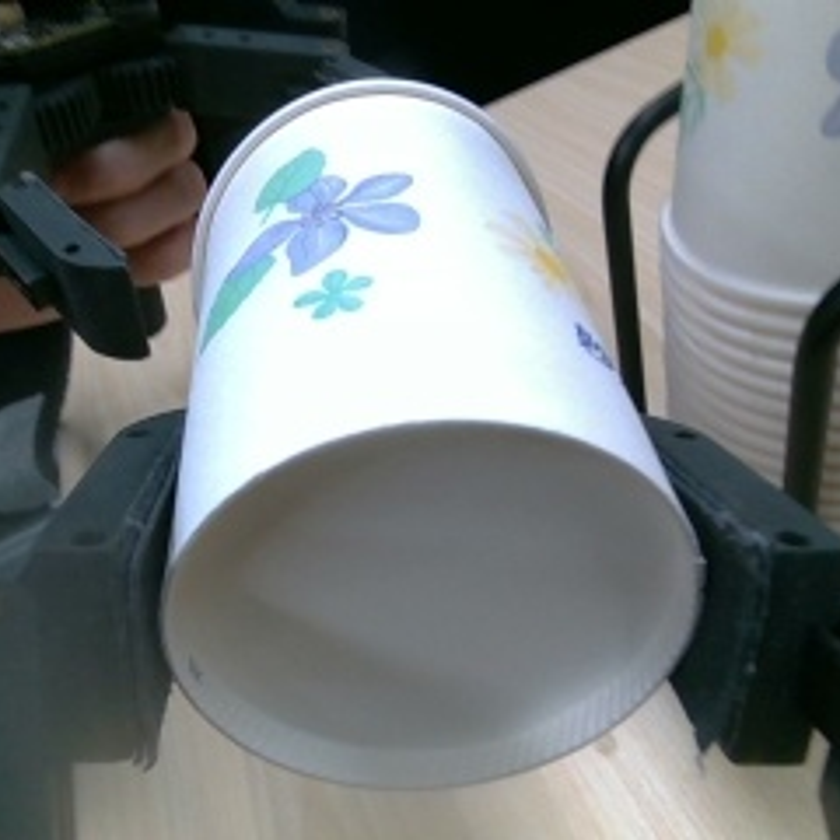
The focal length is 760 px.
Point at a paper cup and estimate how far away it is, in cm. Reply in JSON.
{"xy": [435, 568], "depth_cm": 6.4}
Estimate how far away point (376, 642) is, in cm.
6.9
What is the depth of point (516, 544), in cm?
6.2
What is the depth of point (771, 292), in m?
0.140
